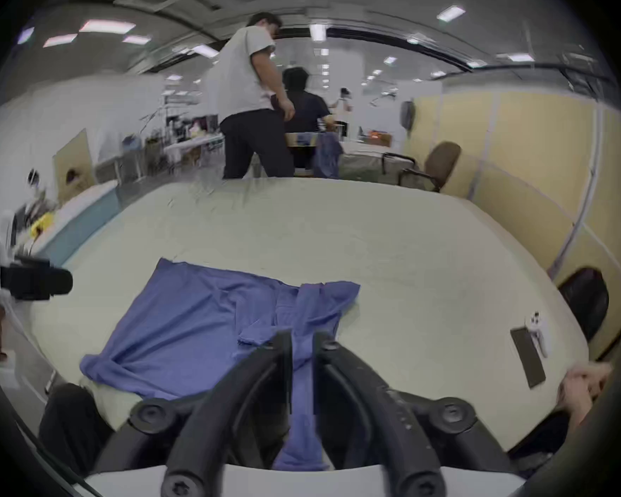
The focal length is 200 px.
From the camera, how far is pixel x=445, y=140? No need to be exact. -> Approx. 1.6 m.
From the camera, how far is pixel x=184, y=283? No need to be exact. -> Approx. 0.4 m.
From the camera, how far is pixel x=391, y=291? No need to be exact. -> Approx. 0.4 m.
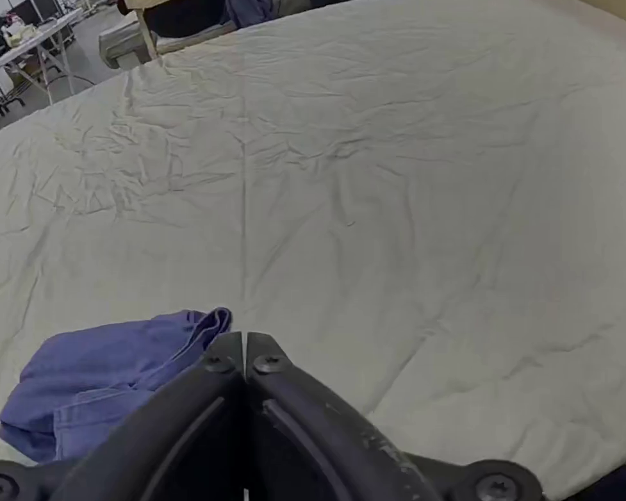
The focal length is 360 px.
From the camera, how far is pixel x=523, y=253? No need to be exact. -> Approx. 0.3 m.
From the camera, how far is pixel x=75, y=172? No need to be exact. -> Approx. 0.6 m.
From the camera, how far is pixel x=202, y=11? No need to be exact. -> Approx. 1.2 m.
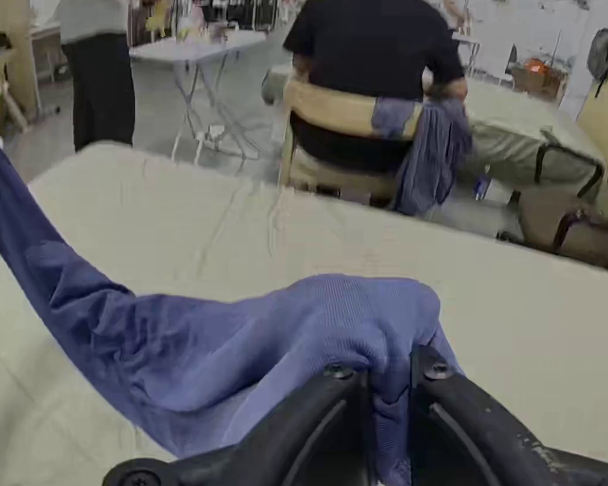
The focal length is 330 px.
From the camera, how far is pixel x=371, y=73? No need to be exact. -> Approx. 0.8 m.
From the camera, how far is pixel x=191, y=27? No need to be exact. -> Approx. 1.3 m.
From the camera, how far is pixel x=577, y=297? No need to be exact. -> Approx. 0.6 m.
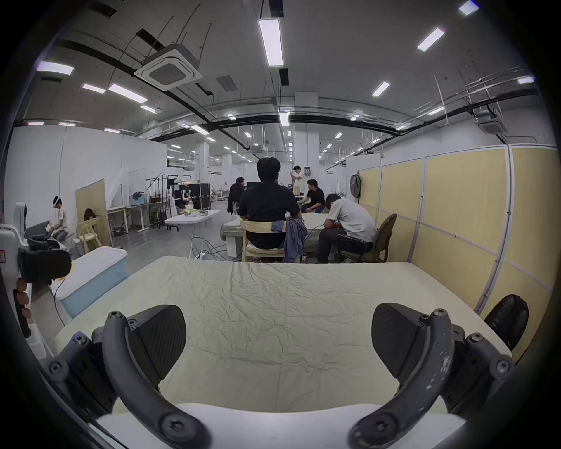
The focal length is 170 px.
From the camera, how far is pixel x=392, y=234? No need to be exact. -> Approx. 1.8 m.
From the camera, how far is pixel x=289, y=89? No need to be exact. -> Approx. 5.4 m.
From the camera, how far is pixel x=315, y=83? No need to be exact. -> Approx. 4.9 m.
